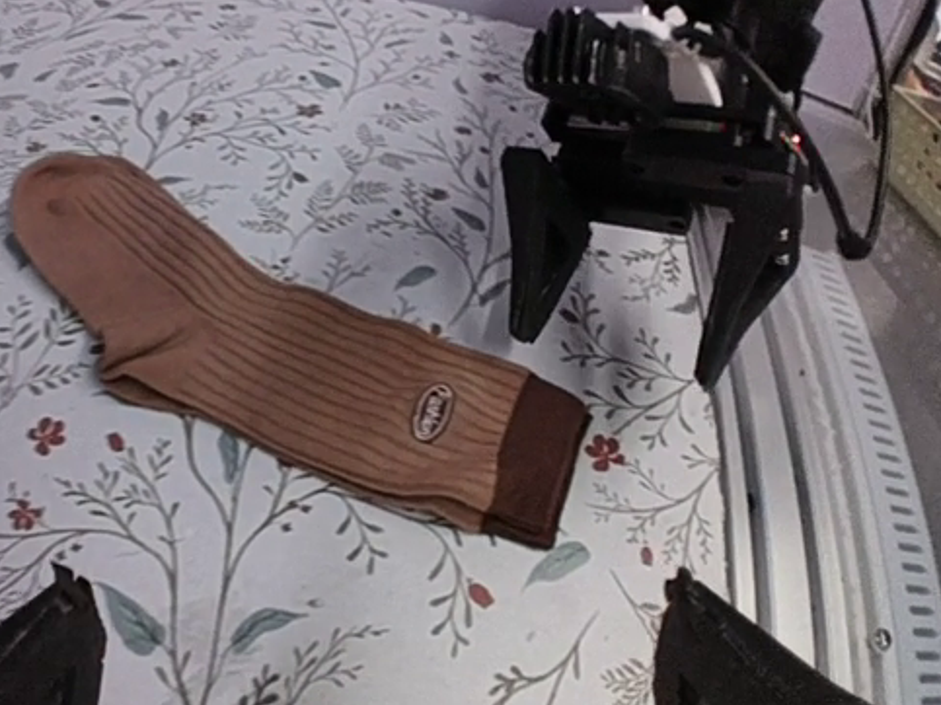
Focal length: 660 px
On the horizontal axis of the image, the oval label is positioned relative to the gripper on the right.
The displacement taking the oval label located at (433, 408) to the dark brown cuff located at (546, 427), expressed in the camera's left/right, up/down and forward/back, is 5 cm right, 1 cm down and 0 cm back.
